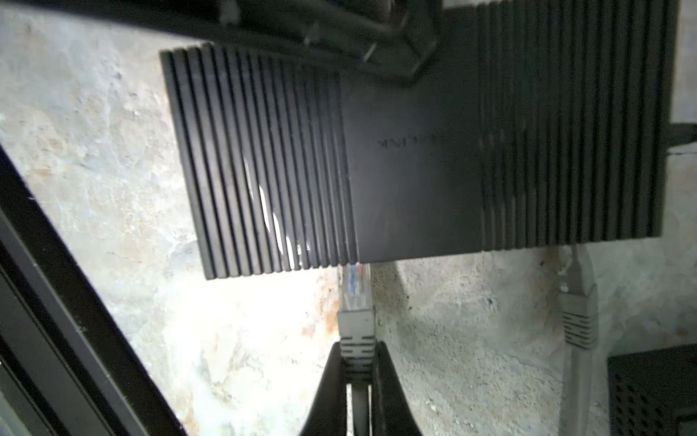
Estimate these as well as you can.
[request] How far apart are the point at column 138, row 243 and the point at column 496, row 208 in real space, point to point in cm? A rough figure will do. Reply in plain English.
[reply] Roughly 15 centimeters in a straight line.
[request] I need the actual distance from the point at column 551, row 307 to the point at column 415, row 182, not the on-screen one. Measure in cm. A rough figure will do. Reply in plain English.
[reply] Somewhere around 8 centimeters.
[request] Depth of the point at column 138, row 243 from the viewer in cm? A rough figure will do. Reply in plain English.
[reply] The depth is 11 centimeters.
